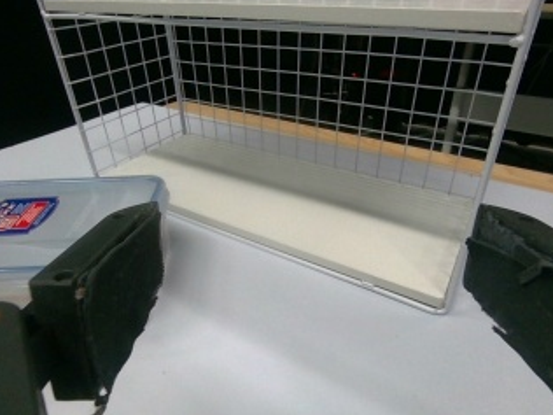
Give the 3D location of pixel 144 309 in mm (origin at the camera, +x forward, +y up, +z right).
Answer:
(83, -22, -29)

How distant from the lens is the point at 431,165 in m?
0.455

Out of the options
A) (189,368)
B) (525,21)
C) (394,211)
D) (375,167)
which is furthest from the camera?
(375,167)

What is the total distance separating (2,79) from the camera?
71.7 cm

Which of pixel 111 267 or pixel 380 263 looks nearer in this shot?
pixel 111 267

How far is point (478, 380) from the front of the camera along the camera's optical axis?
23.2 centimetres

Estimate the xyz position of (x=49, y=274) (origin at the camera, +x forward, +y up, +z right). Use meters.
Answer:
(0.064, -0.011, -0.038)

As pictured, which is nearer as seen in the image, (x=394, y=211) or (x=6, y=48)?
(x=394, y=211)

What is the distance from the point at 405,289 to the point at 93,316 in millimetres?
257

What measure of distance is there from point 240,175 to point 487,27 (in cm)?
29.8

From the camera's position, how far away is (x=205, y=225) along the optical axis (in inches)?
14.78

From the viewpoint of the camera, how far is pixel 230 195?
40.5cm

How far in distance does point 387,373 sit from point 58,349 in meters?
0.219

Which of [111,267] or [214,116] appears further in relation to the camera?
[214,116]

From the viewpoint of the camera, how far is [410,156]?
0.481 m

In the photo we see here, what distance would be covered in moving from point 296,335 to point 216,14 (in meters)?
0.222

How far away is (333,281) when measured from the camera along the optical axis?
12.19 inches

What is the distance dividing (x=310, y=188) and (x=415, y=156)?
16.3cm

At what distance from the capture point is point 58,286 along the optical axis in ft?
0.198

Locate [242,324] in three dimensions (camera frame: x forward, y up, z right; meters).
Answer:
(0.274, -0.084, -0.024)

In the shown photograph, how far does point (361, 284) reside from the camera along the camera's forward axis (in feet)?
0.987

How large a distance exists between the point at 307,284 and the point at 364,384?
9.3 cm

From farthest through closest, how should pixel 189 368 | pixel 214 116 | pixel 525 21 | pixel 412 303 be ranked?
pixel 214 116 → pixel 412 303 → pixel 189 368 → pixel 525 21
